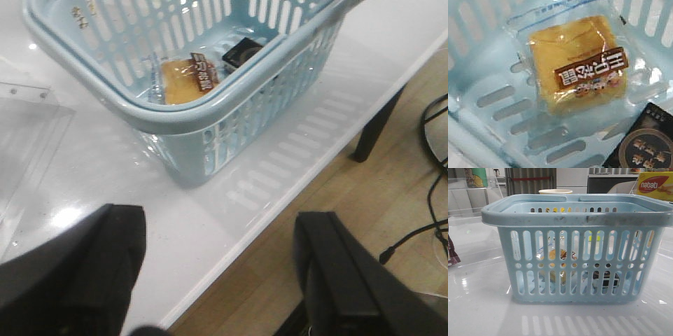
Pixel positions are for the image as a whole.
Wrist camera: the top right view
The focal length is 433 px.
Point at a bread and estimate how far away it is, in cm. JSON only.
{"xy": [576, 66], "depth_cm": 36.9}
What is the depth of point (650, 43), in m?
0.416
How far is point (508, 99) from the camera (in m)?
0.413
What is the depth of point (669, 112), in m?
0.403
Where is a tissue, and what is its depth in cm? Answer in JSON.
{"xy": [653, 156], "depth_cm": 35.9}
